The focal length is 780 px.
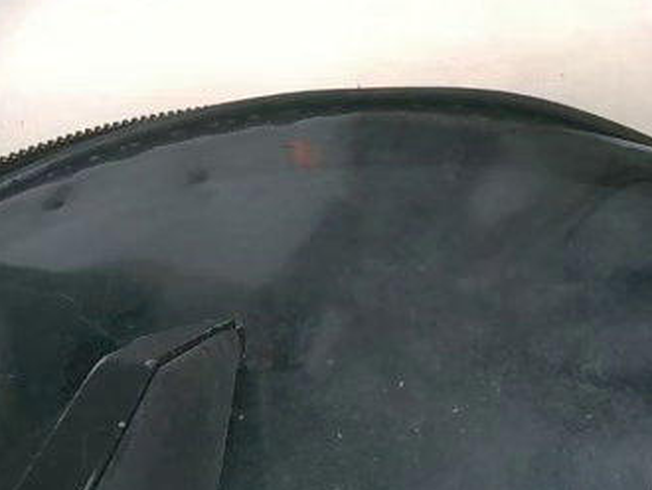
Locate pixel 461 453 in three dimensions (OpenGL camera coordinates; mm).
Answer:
(17, -27, -97)

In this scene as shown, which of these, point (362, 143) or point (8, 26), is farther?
point (8, 26)

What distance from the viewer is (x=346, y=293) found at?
115mm

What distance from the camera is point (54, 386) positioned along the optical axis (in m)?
0.11

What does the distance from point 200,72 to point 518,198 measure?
0.08 m

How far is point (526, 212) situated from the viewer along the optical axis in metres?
0.12

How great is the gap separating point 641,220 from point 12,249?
0.315 feet

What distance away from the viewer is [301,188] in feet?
0.42

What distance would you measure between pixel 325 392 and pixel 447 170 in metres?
0.04

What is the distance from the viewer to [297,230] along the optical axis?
0.12 metres

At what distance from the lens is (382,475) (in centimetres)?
9.6

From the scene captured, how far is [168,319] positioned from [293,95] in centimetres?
4.7

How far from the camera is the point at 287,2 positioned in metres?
0.19

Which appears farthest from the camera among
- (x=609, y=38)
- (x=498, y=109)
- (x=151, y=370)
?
(x=609, y=38)

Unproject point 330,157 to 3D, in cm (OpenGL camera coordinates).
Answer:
(0.1, 1.5, -13.1)

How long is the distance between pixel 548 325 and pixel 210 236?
0.05m

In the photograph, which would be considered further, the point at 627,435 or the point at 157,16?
the point at 157,16

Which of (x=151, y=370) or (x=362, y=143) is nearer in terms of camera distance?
(x=151, y=370)

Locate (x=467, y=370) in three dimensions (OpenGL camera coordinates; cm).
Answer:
(1.9, -1.7, -10.4)

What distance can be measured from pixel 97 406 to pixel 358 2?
0.465 ft

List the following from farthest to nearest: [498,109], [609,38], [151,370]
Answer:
[609,38] → [498,109] → [151,370]

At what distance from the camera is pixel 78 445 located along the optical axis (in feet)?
0.23

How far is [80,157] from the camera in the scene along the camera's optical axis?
13.7 centimetres
